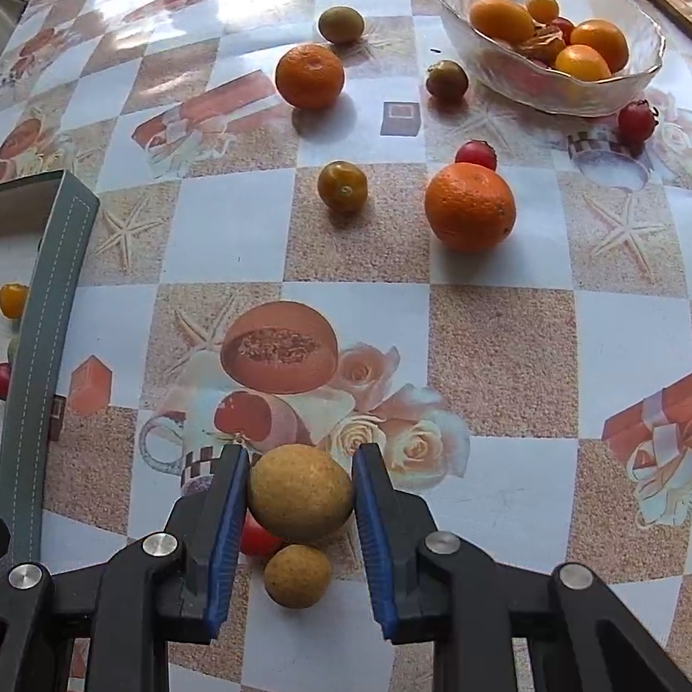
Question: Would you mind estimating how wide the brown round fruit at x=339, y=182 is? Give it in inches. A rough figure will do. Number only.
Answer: 1

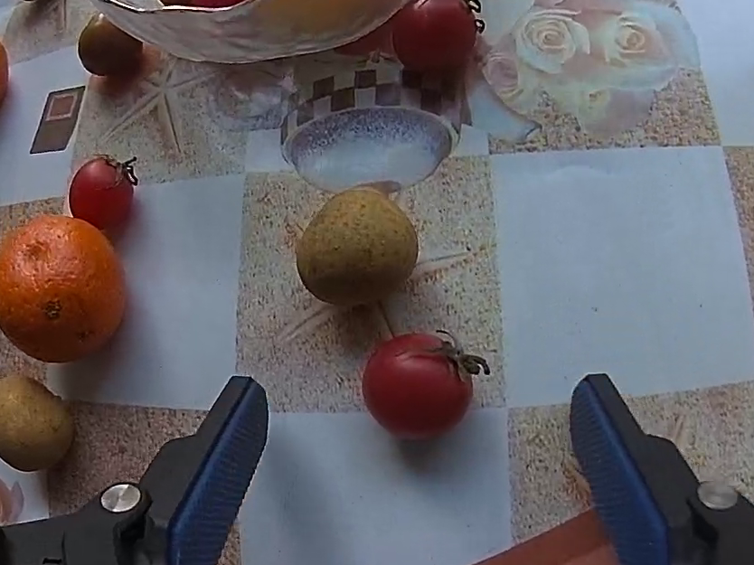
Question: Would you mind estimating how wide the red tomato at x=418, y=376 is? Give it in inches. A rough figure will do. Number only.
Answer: 1

